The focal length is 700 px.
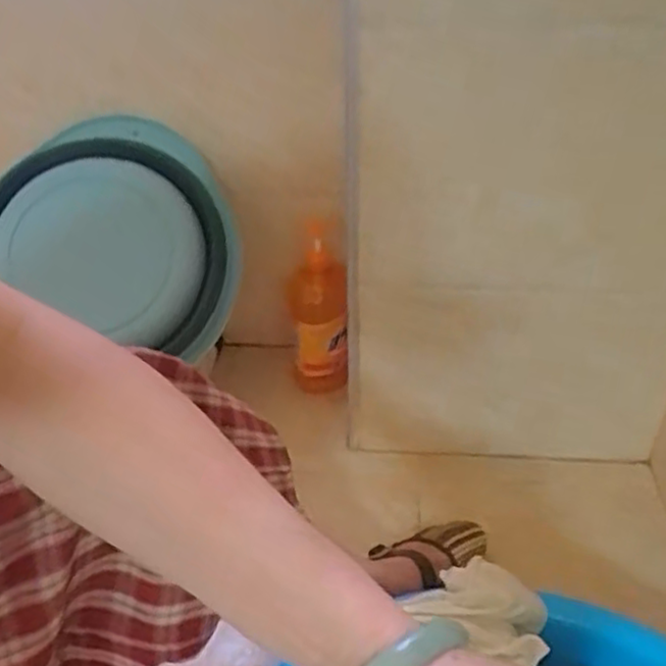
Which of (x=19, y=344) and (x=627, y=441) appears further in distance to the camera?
(x=627, y=441)

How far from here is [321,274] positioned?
978mm

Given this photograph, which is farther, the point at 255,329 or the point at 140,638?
the point at 255,329

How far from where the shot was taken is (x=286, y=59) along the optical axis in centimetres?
84.3

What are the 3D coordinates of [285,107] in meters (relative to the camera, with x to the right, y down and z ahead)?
(-0.062, -0.290, 0.889)

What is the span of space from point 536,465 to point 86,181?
733mm

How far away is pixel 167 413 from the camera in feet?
1.033

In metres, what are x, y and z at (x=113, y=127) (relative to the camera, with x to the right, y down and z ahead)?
(-0.299, -0.279, 0.941)

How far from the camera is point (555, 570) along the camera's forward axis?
86.9 centimetres

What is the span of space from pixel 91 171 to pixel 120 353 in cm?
68.5

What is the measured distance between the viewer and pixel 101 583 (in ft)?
1.696

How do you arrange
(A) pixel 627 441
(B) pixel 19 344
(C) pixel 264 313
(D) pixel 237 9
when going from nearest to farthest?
(B) pixel 19 344 → (D) pixel 237 9 → (A) pixel 627 441 → (C) pixel 264 313

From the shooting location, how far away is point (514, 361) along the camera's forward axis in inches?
36.23

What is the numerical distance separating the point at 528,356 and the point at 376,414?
0.224 m

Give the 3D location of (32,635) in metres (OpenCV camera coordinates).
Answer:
(-0.195, 0.196, 0.454)

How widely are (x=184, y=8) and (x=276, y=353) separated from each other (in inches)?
20.97

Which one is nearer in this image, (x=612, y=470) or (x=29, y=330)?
(x=29, y=330)

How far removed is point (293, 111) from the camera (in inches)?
34.70

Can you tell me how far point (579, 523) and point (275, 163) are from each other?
0.626 metres

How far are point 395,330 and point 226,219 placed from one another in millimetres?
264

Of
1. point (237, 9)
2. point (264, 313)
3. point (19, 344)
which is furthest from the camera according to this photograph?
point (264, 313)

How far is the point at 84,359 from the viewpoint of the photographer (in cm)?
31.3

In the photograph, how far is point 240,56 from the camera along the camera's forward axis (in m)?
0.897
